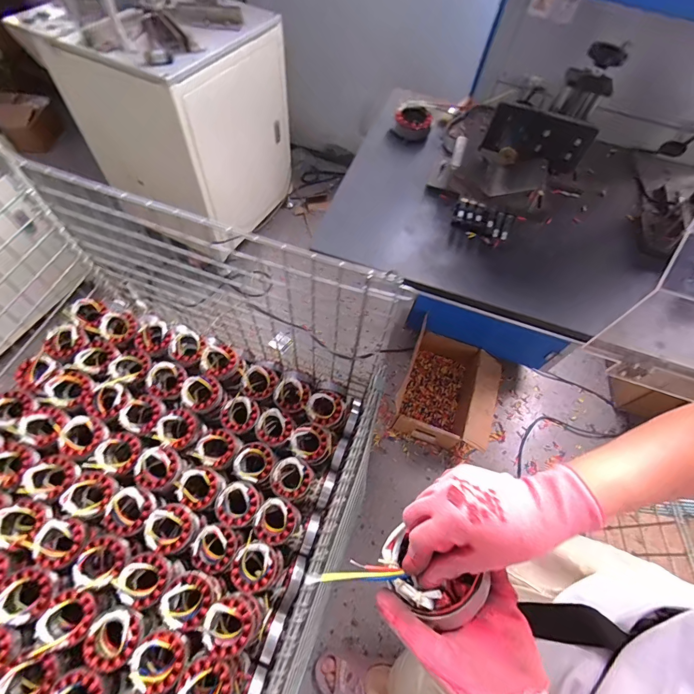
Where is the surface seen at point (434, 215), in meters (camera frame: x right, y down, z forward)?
(0.171, -0.256, 0.724)

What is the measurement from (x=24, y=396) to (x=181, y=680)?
2.176 ft

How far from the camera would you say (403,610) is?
0.30 meters

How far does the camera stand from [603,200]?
76.7 centimetres

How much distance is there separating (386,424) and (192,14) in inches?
56.56

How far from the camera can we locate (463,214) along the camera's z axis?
26.29 inches

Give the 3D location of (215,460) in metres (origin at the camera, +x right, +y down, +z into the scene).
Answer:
(-0.292, 0.251, 0.825)

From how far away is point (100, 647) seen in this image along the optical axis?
629mm

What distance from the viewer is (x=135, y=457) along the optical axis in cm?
77.7

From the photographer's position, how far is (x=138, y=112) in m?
1.15

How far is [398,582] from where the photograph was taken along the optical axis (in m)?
0.31

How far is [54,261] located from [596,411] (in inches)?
67.71

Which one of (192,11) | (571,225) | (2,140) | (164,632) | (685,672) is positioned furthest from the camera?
(192,11)

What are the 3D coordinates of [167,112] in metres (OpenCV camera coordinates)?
(-0.550, -0.719, 1.141)

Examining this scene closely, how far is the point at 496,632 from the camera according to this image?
298 mm

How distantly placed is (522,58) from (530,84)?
113 mm

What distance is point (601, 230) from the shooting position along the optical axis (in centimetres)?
74.2

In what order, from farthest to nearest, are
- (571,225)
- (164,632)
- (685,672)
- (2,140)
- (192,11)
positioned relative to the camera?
(192,11)
(2,140)
(571,225)
(164,632)
(685,672)

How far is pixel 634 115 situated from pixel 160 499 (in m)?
1.32

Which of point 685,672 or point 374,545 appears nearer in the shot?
point 685,672

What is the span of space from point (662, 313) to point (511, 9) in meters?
0.71

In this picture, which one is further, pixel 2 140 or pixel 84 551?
pixel 2 140
